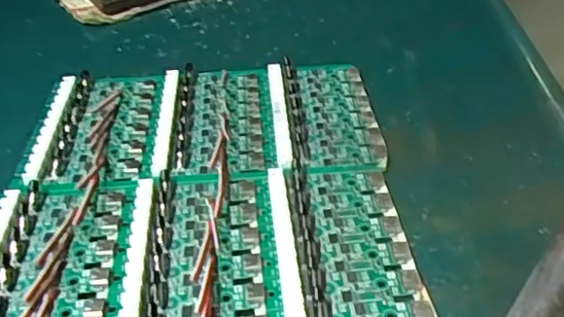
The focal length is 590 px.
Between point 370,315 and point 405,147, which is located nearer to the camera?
point 370,315

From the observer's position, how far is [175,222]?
0.899ft

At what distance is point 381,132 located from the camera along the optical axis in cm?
32.2

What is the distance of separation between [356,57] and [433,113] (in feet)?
0.25

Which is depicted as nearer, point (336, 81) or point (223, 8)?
point (336, 81)

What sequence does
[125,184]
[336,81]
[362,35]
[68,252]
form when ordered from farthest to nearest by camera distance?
[362,35] → [336,81] → [125,184] → [68,252]

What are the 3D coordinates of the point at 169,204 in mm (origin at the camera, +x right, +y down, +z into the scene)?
(-53, 22, 281)

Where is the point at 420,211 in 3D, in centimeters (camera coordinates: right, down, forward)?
(6.6, 2.5, 28.0)

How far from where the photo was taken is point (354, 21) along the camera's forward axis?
0.43 metres

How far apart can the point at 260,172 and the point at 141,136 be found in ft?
0.24

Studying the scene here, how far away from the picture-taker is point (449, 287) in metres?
0.24

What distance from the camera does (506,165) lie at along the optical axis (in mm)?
303

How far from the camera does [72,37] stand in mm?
428

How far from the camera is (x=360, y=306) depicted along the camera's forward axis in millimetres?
233

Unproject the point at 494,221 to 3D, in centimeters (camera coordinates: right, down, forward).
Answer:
(9.8, 2.9, 27.1)

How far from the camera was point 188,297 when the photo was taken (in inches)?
9.40

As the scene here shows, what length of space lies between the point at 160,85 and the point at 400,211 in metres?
0.17

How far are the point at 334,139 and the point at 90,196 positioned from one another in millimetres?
129

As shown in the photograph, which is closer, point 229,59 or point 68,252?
point 68,252

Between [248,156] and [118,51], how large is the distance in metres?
0.16

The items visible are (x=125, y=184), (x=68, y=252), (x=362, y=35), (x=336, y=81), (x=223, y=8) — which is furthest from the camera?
(x=223, y=8)

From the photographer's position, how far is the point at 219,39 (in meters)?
0.42

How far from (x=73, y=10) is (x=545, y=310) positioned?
0.40m
